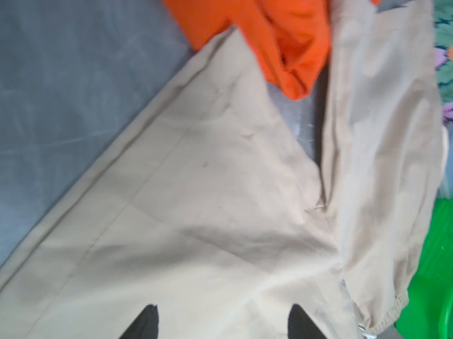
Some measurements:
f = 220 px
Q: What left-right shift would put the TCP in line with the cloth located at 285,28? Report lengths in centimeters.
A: right by 4.9
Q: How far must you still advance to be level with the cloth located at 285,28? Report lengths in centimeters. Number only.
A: 14.0
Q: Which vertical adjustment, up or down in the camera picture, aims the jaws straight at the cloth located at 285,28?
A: up
